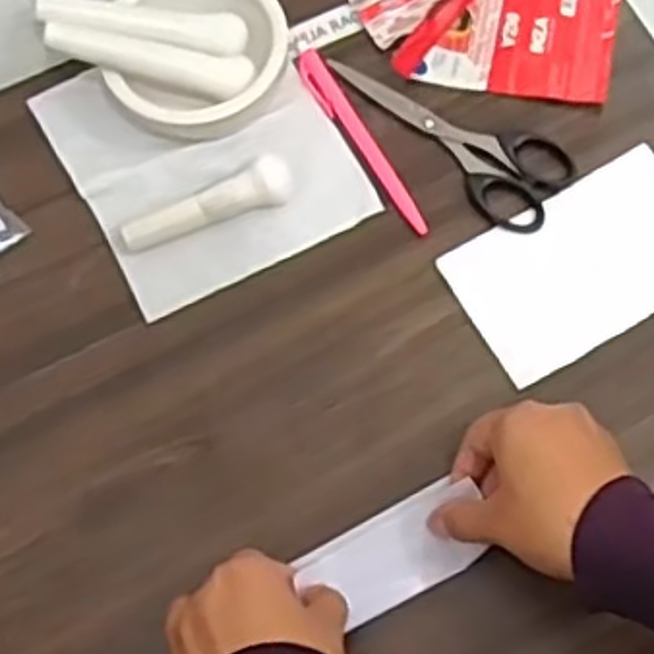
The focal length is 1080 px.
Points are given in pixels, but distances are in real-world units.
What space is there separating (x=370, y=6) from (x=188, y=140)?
0.135 m

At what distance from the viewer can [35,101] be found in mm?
639

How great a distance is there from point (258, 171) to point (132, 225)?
7.3 centimetres

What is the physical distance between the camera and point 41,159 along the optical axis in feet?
2.055

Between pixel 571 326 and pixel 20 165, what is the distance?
1.040 ft

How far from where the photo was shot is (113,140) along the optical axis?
0.623 metres

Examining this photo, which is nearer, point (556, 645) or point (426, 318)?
point (556, 645)

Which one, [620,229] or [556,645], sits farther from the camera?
[620,229]

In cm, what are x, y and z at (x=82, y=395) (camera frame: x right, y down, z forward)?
(-12.3, 3.5, 57.2)

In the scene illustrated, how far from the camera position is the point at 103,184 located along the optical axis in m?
0.616

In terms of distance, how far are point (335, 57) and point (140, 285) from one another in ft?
0.568

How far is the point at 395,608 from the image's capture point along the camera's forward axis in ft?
1.698

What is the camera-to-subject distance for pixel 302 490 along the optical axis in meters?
0.543

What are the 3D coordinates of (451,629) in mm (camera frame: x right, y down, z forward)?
(60, 145, 515)

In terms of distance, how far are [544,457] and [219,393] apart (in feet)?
0.605

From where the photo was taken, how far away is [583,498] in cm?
43.9

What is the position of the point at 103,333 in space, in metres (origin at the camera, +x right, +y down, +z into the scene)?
(-0.115, 0.003, 0.583)

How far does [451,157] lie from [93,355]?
218 mm

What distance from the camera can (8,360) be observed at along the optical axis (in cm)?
58.1

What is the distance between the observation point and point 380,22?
63.1 cm
